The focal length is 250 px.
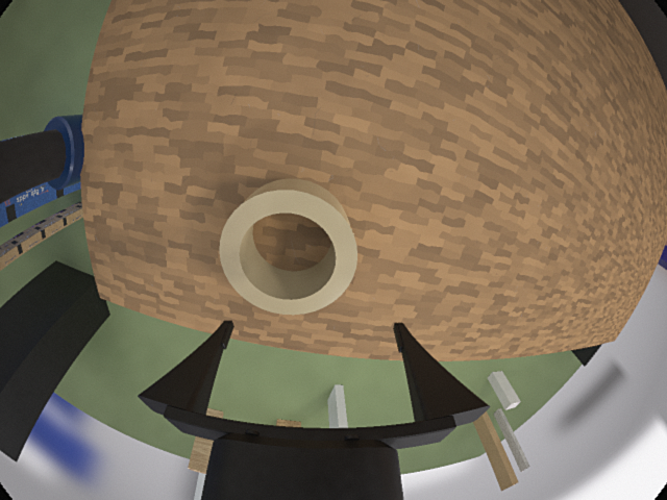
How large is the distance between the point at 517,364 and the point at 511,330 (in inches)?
90.19

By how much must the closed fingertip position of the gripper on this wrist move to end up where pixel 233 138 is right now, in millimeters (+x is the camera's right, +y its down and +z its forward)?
(-75, -137, 63)

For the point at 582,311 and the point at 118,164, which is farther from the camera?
the point at 582,311

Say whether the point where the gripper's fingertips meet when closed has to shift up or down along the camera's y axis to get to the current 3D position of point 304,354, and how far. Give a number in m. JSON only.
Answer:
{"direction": "down", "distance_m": 0.598}

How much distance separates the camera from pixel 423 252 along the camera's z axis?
0.25 metres

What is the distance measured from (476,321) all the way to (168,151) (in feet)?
1.38

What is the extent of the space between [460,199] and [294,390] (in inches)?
70.58

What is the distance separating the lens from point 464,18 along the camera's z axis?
0.15 m

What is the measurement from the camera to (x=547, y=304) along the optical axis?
1.034 feet

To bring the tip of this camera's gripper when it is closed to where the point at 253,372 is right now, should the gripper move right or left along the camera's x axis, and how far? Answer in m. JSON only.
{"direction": "left", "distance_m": 0.525}

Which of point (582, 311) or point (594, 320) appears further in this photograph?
point (594, 320)

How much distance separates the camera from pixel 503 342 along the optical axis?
0.34 metres

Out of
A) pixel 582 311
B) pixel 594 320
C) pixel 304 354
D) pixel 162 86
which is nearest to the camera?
pixel 162 86

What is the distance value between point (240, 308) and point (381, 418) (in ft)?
7.43

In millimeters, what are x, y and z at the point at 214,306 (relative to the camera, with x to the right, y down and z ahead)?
(-139, 66, 267)

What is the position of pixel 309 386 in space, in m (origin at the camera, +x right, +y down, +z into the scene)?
(-0.173, 0.969, 1.605)

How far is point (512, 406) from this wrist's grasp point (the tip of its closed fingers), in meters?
2.39

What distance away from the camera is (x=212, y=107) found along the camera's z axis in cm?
17.8

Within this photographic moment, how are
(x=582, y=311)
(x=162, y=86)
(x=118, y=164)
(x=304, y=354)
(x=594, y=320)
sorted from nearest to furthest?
1. (x=162, y=86)
2. (x=118, y=164)
3. (x=582, y=311)
4. (x=594, y=320)
5. (x=304, y=354)

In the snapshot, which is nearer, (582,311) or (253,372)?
(582,311)

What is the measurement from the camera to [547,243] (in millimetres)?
261

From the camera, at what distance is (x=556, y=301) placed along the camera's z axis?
0.32 metres

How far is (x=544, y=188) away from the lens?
22.7 cm

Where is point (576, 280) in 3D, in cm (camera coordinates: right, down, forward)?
(43.7, 5.5, 30.2)

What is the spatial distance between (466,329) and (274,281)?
10.62 inches

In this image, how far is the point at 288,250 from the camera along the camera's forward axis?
24.2 cm

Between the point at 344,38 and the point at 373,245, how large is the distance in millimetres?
196
